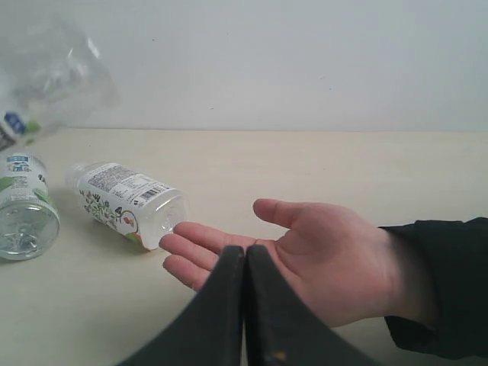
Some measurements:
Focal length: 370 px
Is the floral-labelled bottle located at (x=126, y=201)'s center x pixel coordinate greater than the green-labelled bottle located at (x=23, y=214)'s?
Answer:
yes
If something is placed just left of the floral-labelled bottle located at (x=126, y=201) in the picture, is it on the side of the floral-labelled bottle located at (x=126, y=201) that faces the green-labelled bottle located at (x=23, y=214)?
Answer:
yes
